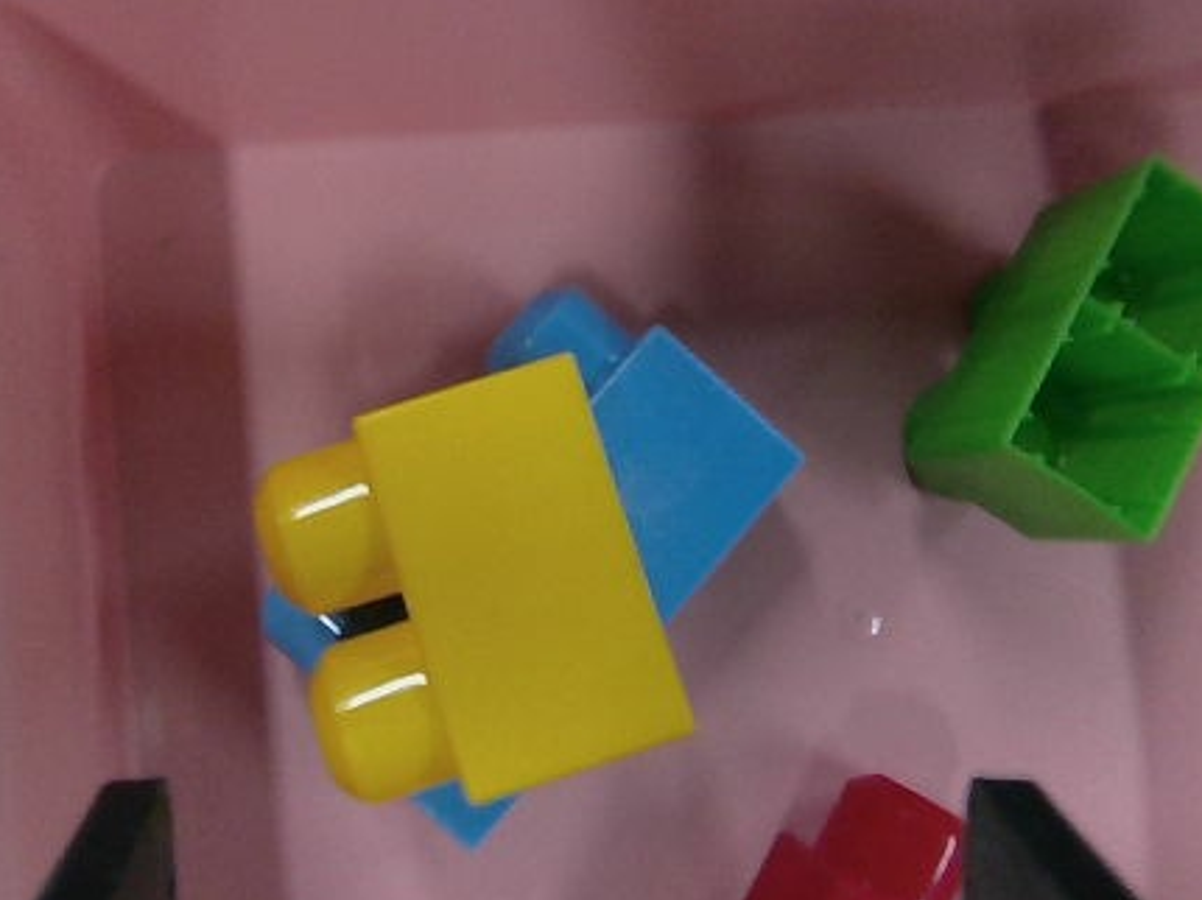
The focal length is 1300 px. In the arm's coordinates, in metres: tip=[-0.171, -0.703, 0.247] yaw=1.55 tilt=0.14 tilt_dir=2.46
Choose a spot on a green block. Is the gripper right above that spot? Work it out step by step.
Green block: pixel (1063, 320)
Where the gripper would land: (519, 663)
Offset right in the picture ≈ 0.113 m
Offset up in the picture ≈ 0.057 m
Picture right, in the arm's axes = (cos(yaw), sin(yaw)) = (cos(1.55), sin(1.55)) = (0.021, 1.000)
Picture up, in the arm's axes = (-sin(yaw), cos(yaw)) = (-1.000, 0.021)
Move = offset right × picture right + offset up × picture up = 0.113 × (0.021, 1.000) + 0.057 × (-1.000, 0.021) = (-0.055, 0.114) m
Target = tip + move = (-0.171, -0.703) + (-0.055, 0.114) = (-0.226, -0.589) m
Distance to move = √((-0.055)² + 0.114²) = 0.127 m
Lined up (within 0.02 m)? 0.127 ≥ 0.02, so no
